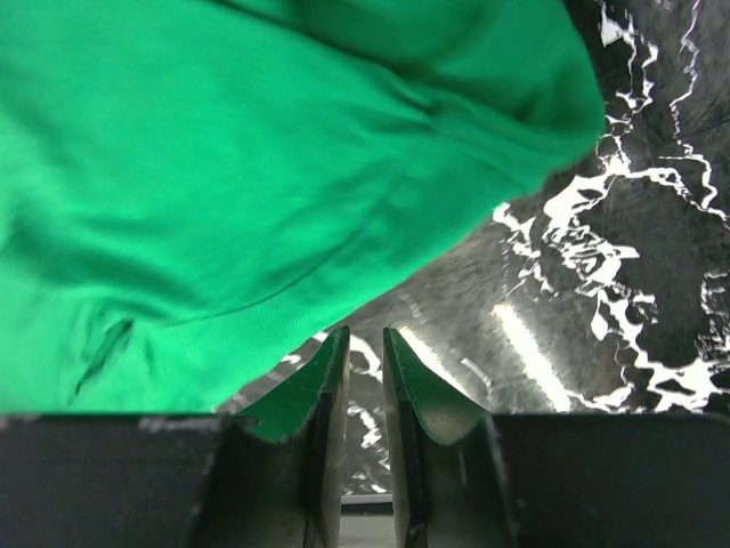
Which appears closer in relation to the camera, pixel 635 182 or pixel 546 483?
pixel 546 483

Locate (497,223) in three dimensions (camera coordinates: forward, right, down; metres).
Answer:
(0.176, 0.051, -0.022)

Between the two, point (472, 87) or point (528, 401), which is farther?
point (528, 401)

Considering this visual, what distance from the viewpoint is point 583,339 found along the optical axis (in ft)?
0.672

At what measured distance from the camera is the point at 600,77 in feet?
0.439

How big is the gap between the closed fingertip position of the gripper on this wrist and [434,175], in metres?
0.066

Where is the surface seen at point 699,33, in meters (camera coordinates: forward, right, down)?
(0.121, 0.090, -0.067)

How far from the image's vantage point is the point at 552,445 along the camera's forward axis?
0.109 ft

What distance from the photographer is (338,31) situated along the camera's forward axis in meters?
0.143

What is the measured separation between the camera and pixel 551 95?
13.9cm

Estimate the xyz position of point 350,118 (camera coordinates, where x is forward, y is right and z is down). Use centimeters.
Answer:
(15.7, -0.7, -5.6)

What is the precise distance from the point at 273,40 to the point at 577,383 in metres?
0.206

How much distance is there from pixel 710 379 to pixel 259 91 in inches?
8.98

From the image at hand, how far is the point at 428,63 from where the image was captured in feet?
0.467

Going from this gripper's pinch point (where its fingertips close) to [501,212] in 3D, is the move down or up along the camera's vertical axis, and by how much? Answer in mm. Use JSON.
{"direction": "up", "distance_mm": 45}

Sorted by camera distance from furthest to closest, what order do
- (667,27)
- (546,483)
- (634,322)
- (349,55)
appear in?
(634,322) → (349,55) → (667,27) → (546,483)

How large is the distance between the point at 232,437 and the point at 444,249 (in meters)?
0.156

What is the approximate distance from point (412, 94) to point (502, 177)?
1.74 inches

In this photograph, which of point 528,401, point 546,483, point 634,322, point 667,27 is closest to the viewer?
point 546,483

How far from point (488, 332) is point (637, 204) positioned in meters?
0.088

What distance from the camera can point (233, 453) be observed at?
0.043m

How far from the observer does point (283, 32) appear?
142 millimetres

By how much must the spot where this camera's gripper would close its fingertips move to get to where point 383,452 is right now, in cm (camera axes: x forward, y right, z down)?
(17.8, 1.2, 10.8)

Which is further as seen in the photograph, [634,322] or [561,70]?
[634,322]

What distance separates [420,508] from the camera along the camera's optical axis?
0.263ft

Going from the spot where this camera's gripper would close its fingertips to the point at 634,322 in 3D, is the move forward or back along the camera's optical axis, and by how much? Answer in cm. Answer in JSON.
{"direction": "forward", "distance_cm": 4.2}

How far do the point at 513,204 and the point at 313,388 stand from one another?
11.2cm
